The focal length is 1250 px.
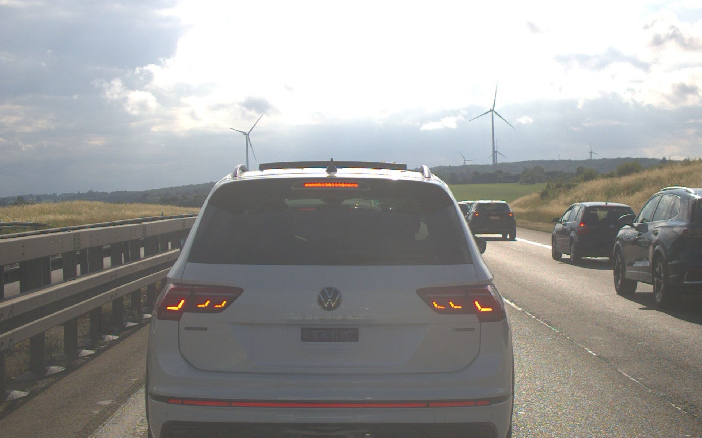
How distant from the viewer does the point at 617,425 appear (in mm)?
8335

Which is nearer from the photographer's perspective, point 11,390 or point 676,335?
point 11,390

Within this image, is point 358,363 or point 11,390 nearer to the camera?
point 358,363

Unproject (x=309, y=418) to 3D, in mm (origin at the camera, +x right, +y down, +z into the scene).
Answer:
(-173, 885, 5475)

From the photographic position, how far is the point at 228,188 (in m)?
6.06

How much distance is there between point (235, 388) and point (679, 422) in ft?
13.2

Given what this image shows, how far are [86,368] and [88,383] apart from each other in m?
1.11

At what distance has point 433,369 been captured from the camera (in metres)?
5.58

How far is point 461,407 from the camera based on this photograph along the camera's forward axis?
218 inches

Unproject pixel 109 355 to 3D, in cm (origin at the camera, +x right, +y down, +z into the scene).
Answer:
(-237, 139, 1239)

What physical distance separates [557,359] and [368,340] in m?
6.19

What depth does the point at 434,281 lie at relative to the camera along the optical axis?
221 inches

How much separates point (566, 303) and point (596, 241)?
10682mm

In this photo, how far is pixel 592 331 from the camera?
14.0m

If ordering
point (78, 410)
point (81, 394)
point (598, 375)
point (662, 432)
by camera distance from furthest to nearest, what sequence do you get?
point (598, 375), point (81, 394), point (78, 410), point (662, 432)

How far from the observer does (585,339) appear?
13.1 meters

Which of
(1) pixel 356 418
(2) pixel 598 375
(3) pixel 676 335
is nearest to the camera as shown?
(1) pixel 356 418

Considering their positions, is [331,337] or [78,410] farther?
[78,410]

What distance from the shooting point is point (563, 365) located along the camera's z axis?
1120 centimetres

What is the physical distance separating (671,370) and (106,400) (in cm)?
495

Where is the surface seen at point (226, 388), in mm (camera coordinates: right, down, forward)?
(-543, 771, 5566)

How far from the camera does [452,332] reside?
5.56 metres

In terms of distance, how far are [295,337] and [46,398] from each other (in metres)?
4.69
